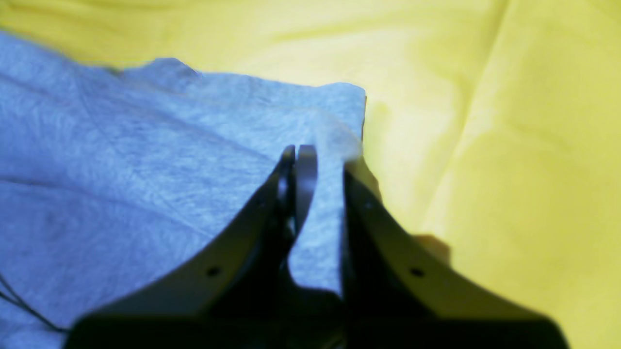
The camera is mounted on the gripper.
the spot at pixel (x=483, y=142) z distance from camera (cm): 19.4
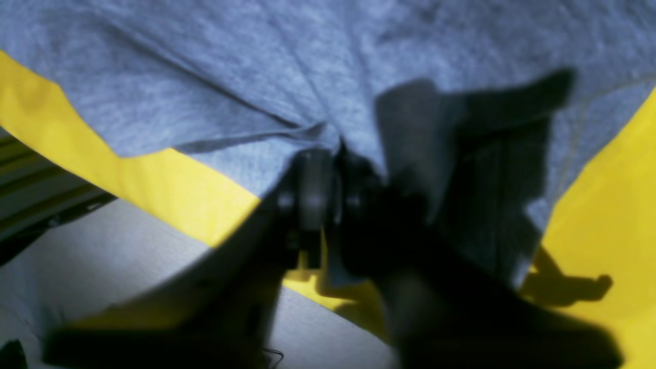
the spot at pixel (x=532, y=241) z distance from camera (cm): 10.3
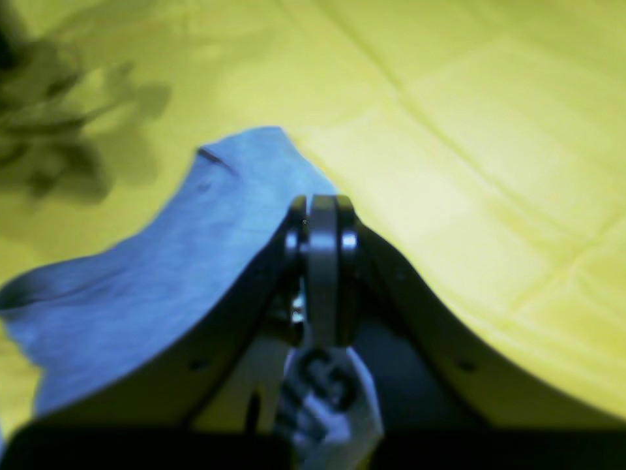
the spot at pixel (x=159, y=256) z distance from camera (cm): 28.5
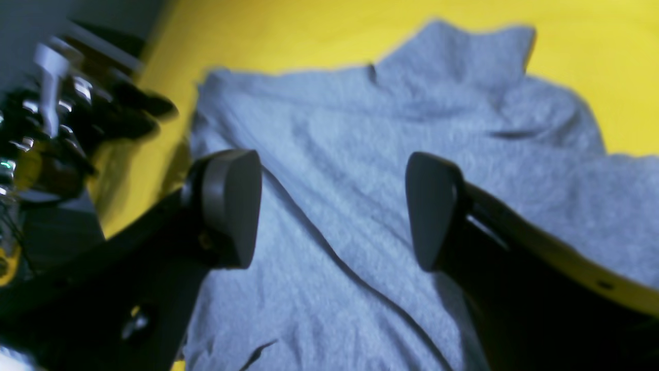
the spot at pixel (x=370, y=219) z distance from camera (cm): 28.8
